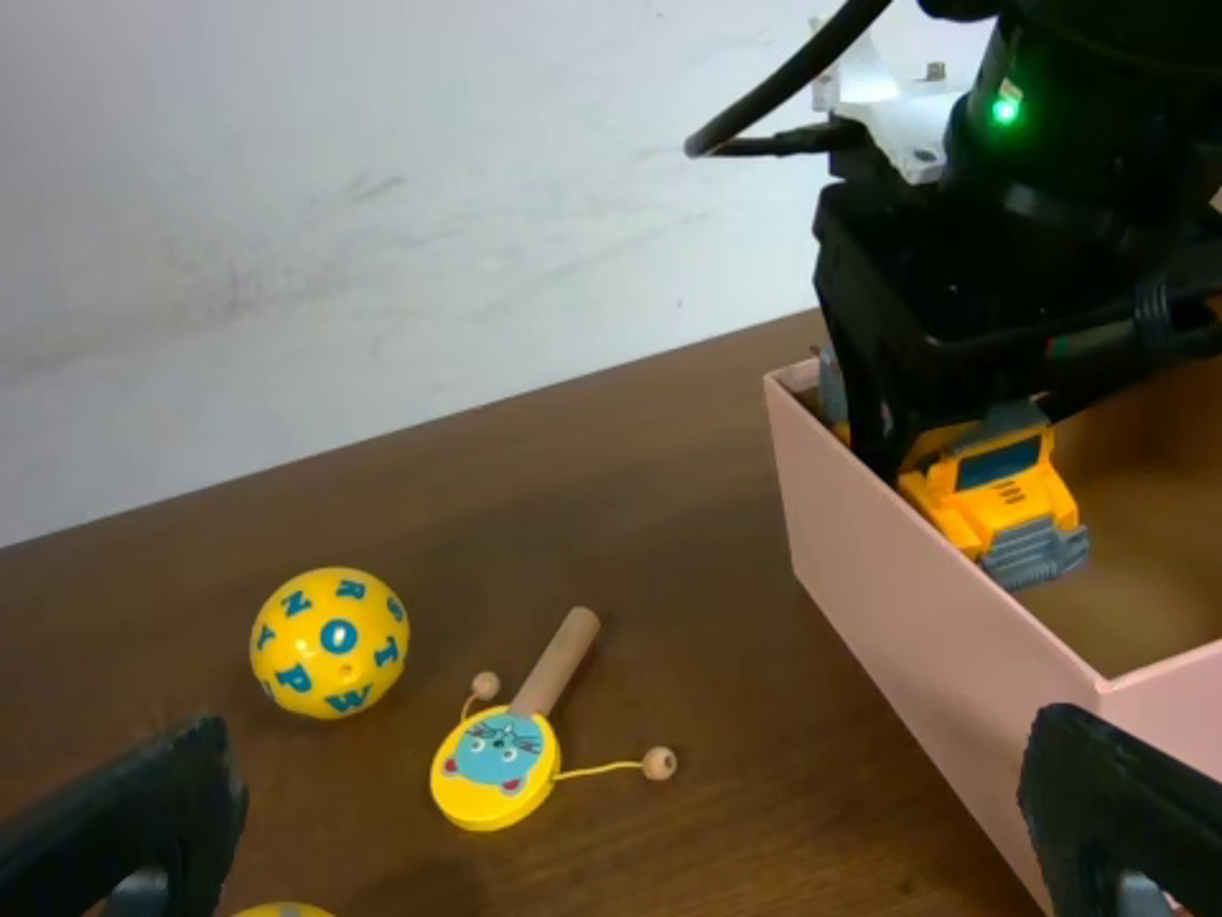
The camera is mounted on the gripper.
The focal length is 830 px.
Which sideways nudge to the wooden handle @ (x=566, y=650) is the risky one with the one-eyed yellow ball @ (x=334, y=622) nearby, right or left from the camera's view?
left
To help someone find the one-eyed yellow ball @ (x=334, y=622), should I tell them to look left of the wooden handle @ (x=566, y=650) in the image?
yes
